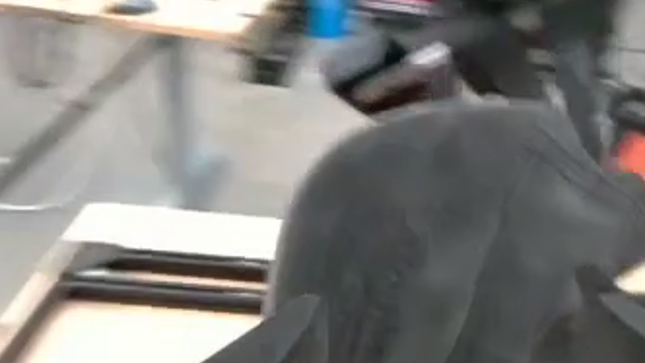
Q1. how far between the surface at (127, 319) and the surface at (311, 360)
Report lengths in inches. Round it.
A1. 25 in

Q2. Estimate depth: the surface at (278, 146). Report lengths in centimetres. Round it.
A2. 305 cm

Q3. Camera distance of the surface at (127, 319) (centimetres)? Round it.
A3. 68 cm

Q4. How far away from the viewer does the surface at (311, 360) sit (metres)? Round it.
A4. 0.09 m

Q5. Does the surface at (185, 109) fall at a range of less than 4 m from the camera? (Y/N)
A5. Y

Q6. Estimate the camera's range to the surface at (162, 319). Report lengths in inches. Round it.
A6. 27 in

